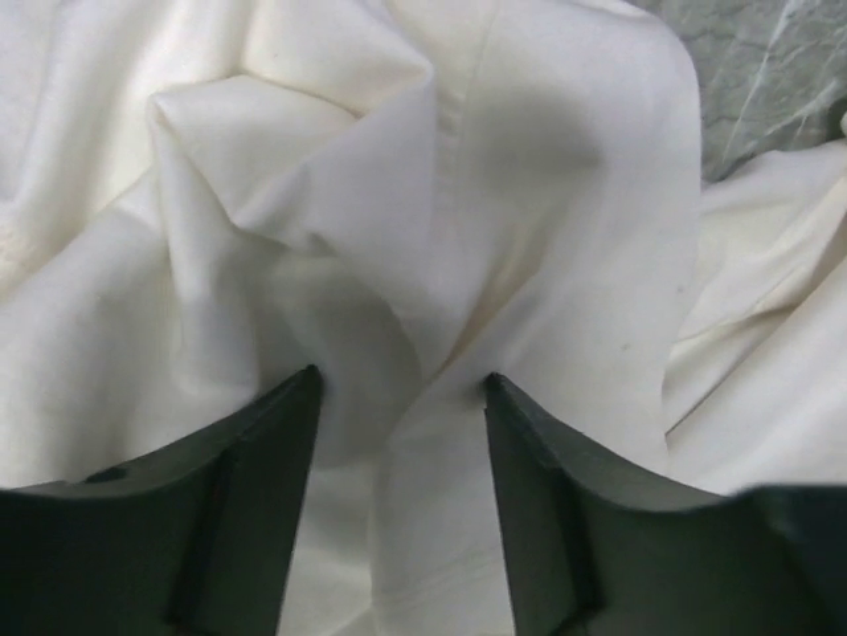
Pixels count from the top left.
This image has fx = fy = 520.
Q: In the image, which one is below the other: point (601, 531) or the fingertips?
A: Point (601, 531) appears below the fingertips in the image.
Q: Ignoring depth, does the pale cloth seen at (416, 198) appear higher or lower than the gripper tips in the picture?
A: In the picture, the pale cloth seen at (416, 198) appears higher than the gripper tips.
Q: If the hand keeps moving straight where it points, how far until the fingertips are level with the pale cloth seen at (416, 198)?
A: Something like 2.2 cm.
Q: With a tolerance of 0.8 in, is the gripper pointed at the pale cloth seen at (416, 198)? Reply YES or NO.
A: NO.
